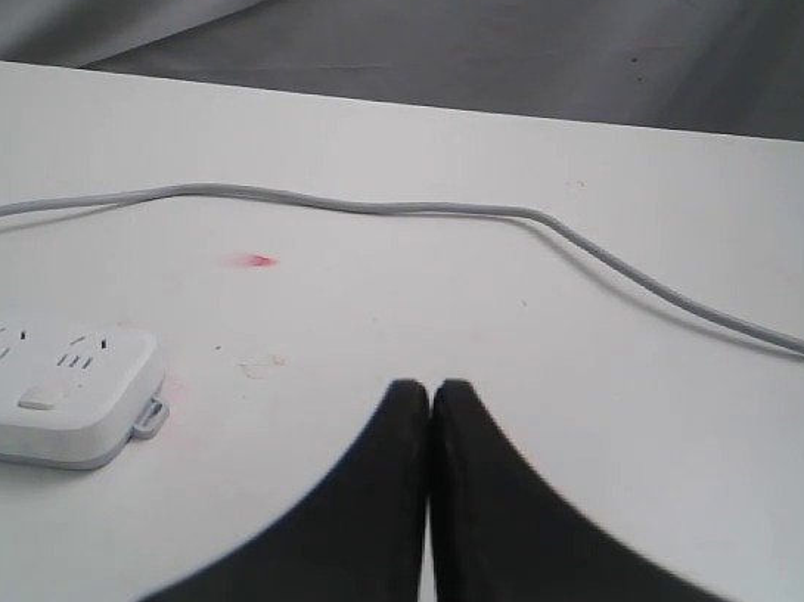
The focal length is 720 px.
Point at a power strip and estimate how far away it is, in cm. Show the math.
Pixel: (46, 391)
Edges: (46, 463), (64, 321)
Apparent size = √((64 − 46)² + (463 − 321)²) = 143 px
True size ≈ 7.1 cm
Depth = focal length × true size / apparent size = 720 × 7.1 / 143 = 35.7 cm
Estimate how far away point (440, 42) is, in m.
1.219
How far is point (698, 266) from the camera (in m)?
0.489
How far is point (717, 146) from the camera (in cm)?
64.9
